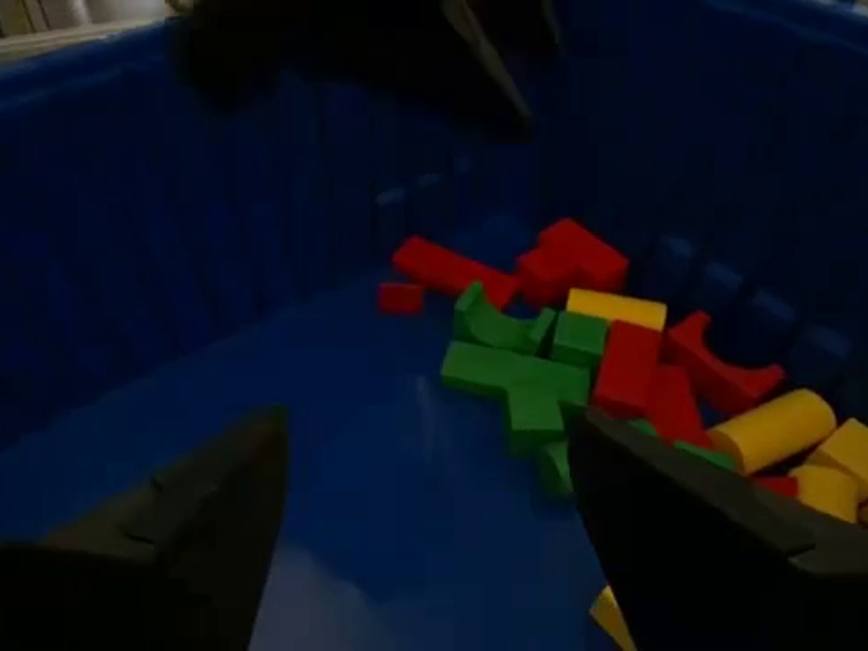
Input: Which side of the yellow block at column 787, row 425 is its far side from the gripper, left or right, as the camera sees it?
Options: left | right
Output: right
Input: Which would a vertical shutter slit moving right-to-left across the frame expose first, the green block at column 581, row 331 or the yellow block at column 787, row 425?
Options: the yellow block | the green block
Output: the yellow block
Input: Which side of the long red block at column 429, row 263, right or left from the camera's view, is nearer to the green block at column 581, row 331 for a hand to reach in?
Options: right | left
Output: right
Input: Which of the long red block at column 429, row 263 or the yellow block at column 787, row 425 sits with a smaller gap to the image's upper border?
Options: the long red block | the yellow block
Output: the long red block
